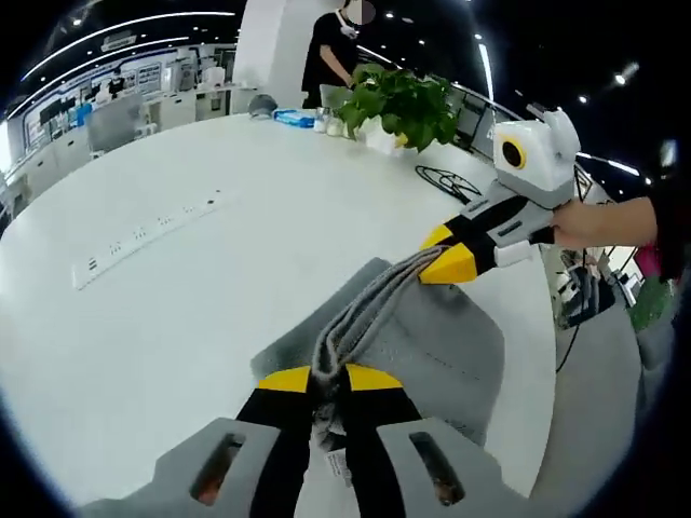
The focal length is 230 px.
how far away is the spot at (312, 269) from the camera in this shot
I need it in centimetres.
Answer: 24.5 cm
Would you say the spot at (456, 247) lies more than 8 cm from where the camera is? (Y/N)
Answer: Y
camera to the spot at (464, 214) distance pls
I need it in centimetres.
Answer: 18.7 cm
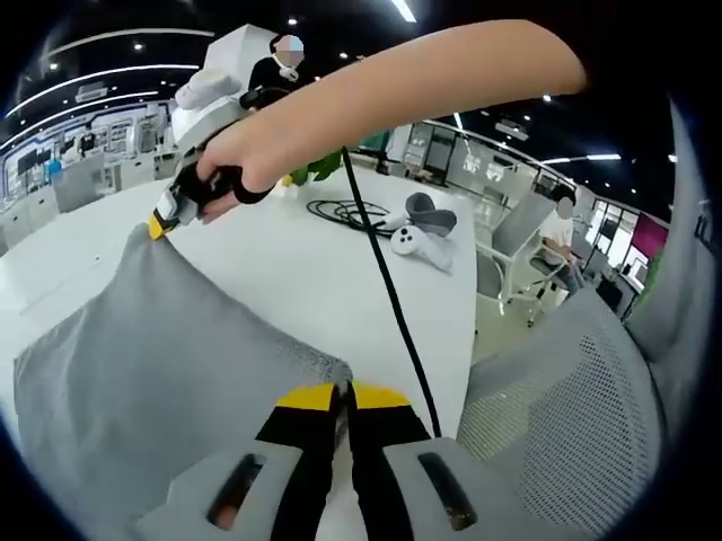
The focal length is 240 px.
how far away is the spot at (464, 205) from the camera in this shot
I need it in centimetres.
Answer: 123.9 cm
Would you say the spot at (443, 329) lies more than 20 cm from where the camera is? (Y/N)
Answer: Y
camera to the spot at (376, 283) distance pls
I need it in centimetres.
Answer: 37.1 cm
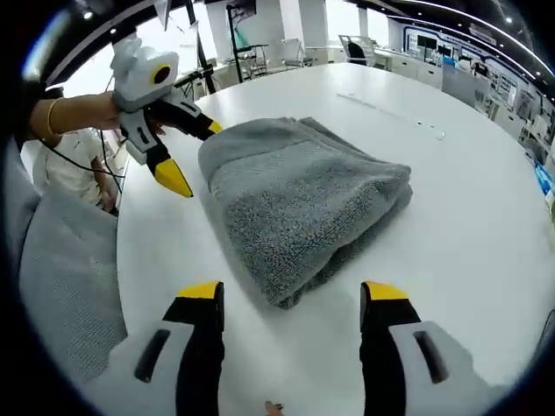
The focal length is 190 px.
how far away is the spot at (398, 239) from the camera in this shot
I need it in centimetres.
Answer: 14.8 cm
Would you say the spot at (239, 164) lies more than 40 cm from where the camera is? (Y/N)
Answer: N
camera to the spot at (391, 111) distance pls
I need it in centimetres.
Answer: 31.2 cm
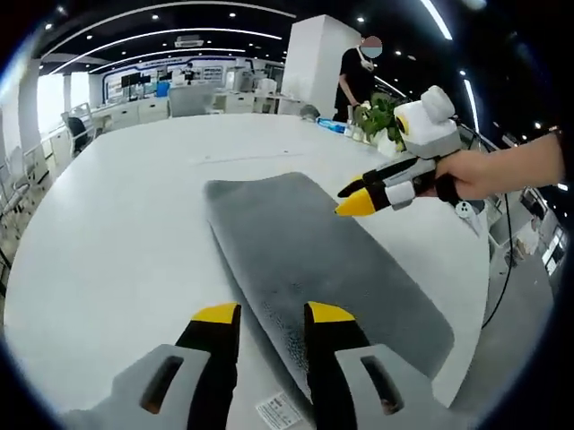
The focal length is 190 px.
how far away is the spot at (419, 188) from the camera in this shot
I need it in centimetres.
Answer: 17.0 cm
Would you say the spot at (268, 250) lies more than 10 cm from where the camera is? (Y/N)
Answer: Y
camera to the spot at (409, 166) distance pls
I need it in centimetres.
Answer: 19.8 cm
